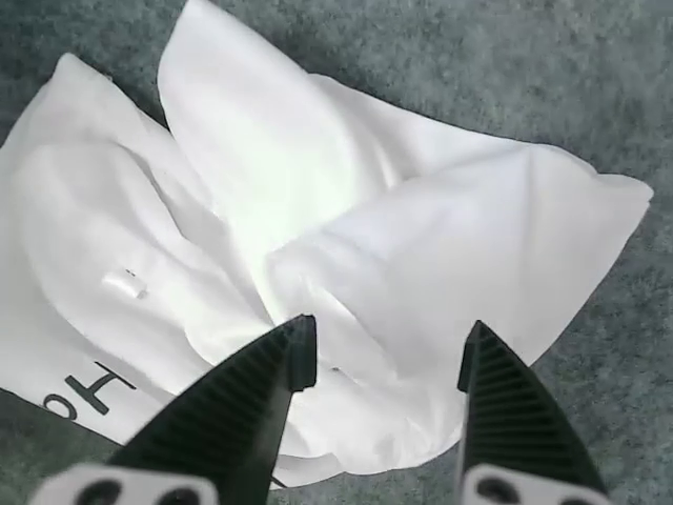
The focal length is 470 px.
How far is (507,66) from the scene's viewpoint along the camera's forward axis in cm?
18.9

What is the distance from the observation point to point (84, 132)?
0.600 feet

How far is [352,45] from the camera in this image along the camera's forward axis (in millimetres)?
184

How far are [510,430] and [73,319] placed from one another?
182 millimetres

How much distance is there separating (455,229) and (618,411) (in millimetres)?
135

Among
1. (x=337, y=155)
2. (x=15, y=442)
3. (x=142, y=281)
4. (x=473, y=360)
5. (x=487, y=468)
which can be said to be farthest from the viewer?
(x=15, y=442)

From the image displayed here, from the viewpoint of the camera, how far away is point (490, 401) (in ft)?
0.31

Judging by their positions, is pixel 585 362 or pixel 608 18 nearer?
pixel 608 18

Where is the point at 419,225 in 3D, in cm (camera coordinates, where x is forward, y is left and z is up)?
(18.4, -2.8, 1.1)

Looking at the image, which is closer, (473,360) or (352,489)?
(473,360)

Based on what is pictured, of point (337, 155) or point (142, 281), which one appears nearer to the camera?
point (337, 155)

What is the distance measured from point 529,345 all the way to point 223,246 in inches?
5.46

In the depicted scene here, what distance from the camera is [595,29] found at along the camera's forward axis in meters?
0.19

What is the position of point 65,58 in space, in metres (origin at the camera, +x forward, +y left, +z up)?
(0.179, 0.106, 0.073)

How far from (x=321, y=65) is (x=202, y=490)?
158mm

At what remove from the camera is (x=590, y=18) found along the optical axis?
186 mm

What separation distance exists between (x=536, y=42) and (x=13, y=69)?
0.20 metres

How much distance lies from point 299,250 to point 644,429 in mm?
198

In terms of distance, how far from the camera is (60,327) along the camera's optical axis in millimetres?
199

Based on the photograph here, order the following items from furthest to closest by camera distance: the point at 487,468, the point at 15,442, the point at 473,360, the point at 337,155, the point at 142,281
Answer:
the point at 15,442 → the point at 142,281 → the point at 337,155 → the point at 473,360 → the point at 487,468

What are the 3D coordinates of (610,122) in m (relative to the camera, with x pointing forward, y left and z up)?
(0.197, -0.109, 0.054)

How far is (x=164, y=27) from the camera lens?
0.587 feet

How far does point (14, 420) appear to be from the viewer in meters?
0.22
